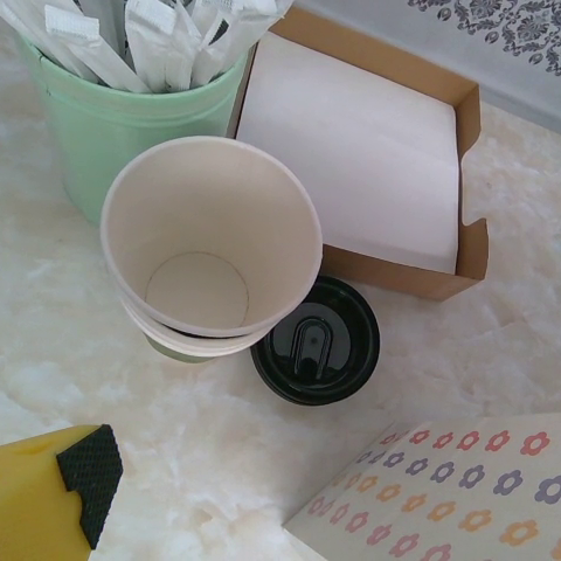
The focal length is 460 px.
Is 10 cm more than the distance from the fingertips to the cup at pixel column 212, row 236?
Options: Yes | No
Answer: No
Is 91 cm more than the distance from the fingertips to the cardboard box at pixel column 303, row 28?
Options: Yes | No
Answer: Yes
Is 10 cm more than the distance from the fingertips to the lid?
Options: No | Yes
Answer: No
